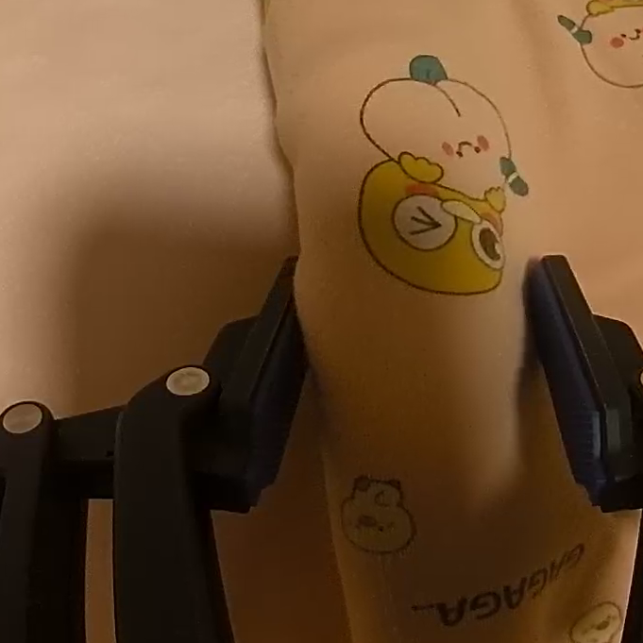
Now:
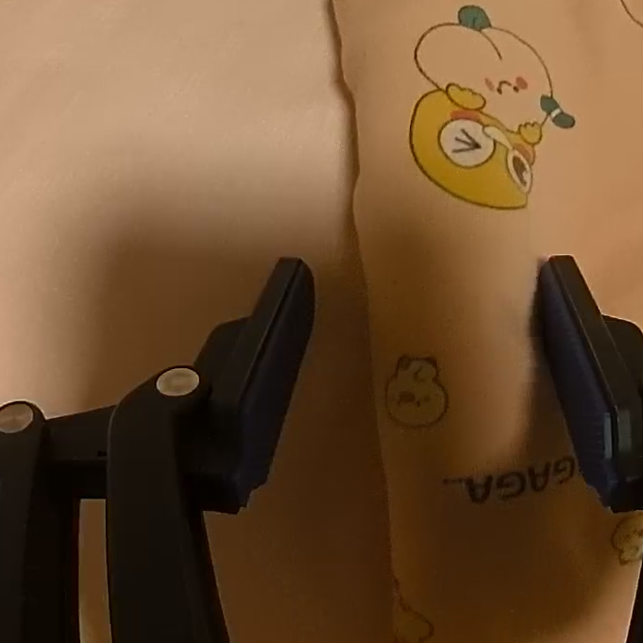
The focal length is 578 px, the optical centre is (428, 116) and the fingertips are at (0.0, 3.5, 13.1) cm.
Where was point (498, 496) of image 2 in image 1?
[472, 617]
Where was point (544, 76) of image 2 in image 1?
[503, 134]
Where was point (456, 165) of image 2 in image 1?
[414, 249]
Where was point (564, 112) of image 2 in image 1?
[520, 178]
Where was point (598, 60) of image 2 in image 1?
[560, 114]
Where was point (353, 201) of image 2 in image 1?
[295, 290]
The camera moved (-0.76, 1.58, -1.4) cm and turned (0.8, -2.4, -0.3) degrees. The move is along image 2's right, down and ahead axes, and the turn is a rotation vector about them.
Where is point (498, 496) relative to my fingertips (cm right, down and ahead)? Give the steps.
In image 1: (472, 617)
Lens distortion: too large to triangulate
Estimated depth ≈ 8.9 cm
Right of the camera ≈ 1.3 cm
Down from the camera ≈ 7.0 cm
Offset = (right, down, depth) - fingertips = (1.3, 7.0, 8.9) - (0.0, 3.5, 13.1) = (1.3, 3.5, -4.2) cm
Would closing now pinch that exact spot? no
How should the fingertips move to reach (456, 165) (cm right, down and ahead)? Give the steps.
In image 1: (414, 249)
Lens distortion: small
Corrected for the turn = (414, 249) rotated by (-0.8, 2.4, 0.3) degrees = (437, 257)
Parallax in y = 257 - 165 = 92 px
Pixels from centre = 257 - 116 = 141 px
Depth = (focal length × move down - pixels from centre × move ahead) / parallax = (578 × 1.58 - 141 × (-1.4)) / 92 = (913.24 - (-197.4)) / 92 = 1110.64 / 92 = 12.1 cm
Right of the camera = (x - centre x) × depth / focal length = (456 - 428) × 12.1 / 578 = 0.6 cm
Down from the camera = (y - centre y) × depth / focal length = (165 - 116) × 12.1 / 578 = 1.0 cm
Offset = (right, down, depth) - fingertips = (0.6, 1.0, 12.1) - (0.0, 3.5, 13.1) = (0.6, -2.5, -1.0) cm
Would closing now pinch that exact spot? no
